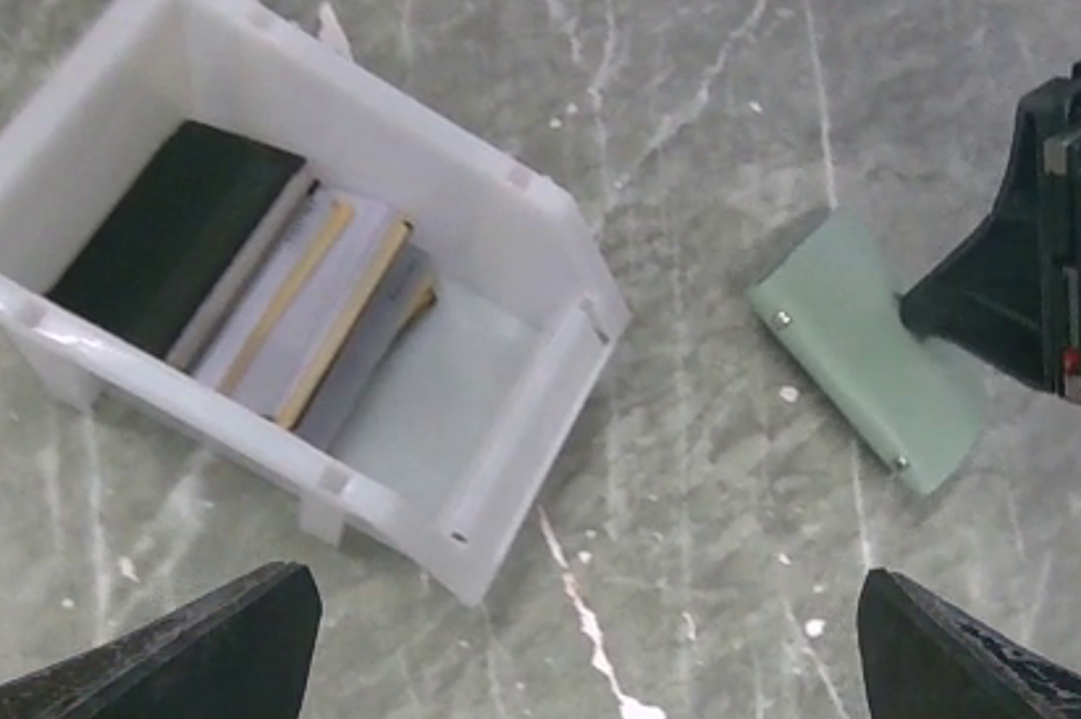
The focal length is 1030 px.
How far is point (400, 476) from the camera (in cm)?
36.5
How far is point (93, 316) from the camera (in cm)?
32.3
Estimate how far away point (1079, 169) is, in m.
0.287
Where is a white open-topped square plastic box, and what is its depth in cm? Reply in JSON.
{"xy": [444, 457], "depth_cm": 37.2}
